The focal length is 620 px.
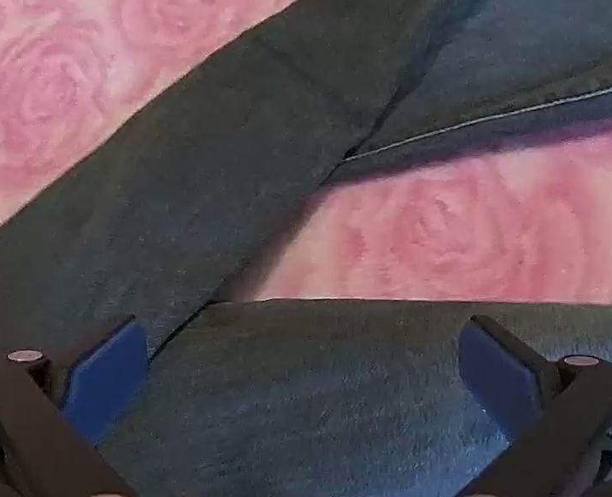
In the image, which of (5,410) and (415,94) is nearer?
(5,410)

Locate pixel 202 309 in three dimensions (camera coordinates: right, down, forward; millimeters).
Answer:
(-46, 28, 280)

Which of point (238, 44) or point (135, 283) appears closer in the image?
point (135, 283)

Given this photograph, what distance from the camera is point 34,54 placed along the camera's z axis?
400mm

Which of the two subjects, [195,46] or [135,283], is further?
[195,46]

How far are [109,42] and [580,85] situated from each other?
0.29m

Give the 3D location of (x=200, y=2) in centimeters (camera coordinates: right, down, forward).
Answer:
(-6.7, -15.4, 37.5)

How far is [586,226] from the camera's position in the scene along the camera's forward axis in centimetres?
26.7

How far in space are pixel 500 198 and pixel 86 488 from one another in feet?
0.82

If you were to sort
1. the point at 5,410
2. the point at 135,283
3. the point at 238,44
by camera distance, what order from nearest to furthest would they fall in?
the point at 5,410
the point at 135,283
the point at 238,44

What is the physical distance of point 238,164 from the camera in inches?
12.34

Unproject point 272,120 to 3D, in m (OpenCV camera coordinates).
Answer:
(-0.017, -0.065, 0.321)

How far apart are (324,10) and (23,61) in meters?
0.22

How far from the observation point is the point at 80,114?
1.201 feet

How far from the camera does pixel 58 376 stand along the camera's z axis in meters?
0.10

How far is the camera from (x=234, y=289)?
11.84 inches

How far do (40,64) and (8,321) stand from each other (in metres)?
0.20

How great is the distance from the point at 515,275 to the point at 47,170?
0.883 feet

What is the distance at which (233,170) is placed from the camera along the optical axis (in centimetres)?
31.3

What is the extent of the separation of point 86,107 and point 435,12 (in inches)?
8.49

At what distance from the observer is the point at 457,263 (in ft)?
0.91

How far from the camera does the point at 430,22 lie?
0.32 m

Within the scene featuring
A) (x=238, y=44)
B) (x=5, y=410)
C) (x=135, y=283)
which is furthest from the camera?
(x=238, y=44)
